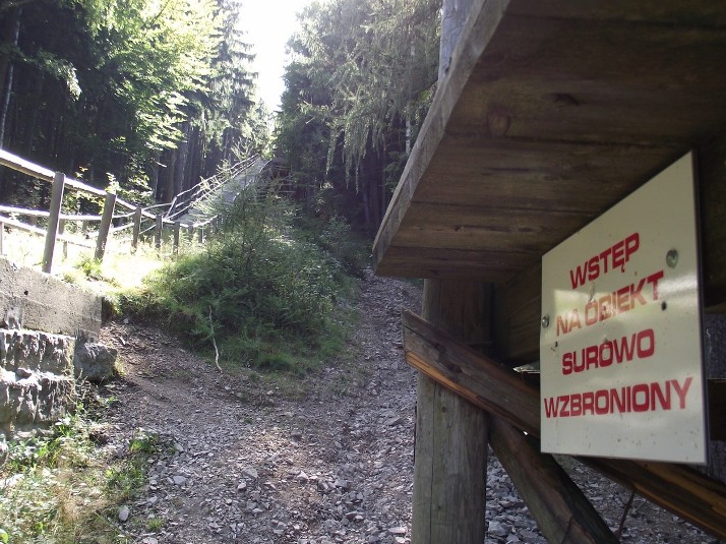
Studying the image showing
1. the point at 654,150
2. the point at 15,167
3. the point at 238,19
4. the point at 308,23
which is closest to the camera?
the point at 654,150

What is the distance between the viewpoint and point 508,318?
7.64 ft

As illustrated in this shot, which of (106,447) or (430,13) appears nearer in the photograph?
(106,447)

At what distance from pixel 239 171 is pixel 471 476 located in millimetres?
17567

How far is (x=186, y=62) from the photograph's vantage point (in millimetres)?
15345

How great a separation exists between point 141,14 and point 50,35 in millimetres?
2587

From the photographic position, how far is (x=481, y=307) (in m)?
2.46

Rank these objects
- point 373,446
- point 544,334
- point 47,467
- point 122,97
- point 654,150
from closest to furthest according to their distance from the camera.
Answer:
point 654,150 < point 544,334 < point 47,467 < point 373,446 < point 122,97

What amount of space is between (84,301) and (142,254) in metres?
3.72

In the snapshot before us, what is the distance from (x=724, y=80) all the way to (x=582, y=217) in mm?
628

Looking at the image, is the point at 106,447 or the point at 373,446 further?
the point at 373,446

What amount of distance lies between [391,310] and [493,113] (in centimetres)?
1198

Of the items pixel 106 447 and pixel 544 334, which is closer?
pixel 544 334

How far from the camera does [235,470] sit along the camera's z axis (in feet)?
18.5

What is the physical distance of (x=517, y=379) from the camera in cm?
216

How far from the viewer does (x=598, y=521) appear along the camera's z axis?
183 centimetres

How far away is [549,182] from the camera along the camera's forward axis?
1.47m

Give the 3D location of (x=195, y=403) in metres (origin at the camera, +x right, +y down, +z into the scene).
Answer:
(-1.81, 1.42, 6.73)

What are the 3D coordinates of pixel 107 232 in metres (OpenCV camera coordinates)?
(-3.38, -0.52, 8.21)

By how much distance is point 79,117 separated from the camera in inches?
642

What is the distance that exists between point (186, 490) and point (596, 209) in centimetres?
459

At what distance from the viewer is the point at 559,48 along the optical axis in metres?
0.99

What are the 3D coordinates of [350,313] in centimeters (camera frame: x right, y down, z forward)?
(-25, 81, 1205)
